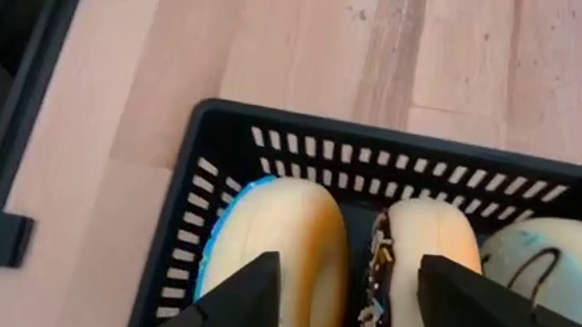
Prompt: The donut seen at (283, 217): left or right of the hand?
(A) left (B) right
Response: A

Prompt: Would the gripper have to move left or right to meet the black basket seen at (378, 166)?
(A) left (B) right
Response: B

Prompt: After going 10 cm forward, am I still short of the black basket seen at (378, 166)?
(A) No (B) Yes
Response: A

